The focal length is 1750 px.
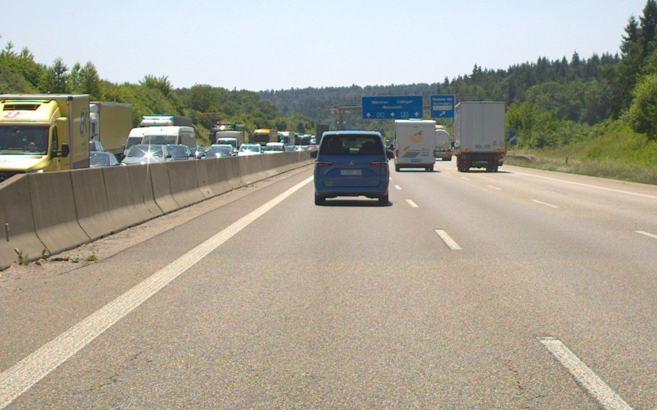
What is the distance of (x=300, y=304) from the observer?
53.1 ft

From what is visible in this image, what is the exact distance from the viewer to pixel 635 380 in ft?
36.4

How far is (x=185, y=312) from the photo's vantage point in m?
15.5

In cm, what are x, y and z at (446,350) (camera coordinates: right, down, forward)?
(86, 105, 1267)

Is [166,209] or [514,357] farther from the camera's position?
[166,209]

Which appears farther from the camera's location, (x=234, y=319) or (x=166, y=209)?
(x=166, y=209)

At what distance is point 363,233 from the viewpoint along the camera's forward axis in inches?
1116

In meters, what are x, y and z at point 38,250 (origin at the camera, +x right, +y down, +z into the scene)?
(-3.57, 0.56, 21.62)

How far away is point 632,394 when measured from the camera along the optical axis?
1044 centimetres

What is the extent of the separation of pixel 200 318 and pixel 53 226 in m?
9.18

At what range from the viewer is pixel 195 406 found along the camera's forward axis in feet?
32.7

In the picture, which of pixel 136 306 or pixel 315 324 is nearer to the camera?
pixel 315 324

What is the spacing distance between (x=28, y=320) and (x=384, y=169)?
90.0ft

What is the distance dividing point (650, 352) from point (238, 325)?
11.6ft

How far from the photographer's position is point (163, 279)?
19.0 metres

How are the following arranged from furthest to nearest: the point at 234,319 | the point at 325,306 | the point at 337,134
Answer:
the point at 337,134 → the point at 325,306 → the point at 234,319

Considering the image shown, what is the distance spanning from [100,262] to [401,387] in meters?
11.6

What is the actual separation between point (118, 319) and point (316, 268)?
5987mm

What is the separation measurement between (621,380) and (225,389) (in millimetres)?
2538

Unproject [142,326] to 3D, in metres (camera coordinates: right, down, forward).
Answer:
(-1.52, 0.99, 14.33)

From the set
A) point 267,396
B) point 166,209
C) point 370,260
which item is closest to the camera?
point 267,396

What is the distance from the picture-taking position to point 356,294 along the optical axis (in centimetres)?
1736

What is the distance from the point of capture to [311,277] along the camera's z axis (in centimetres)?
1914
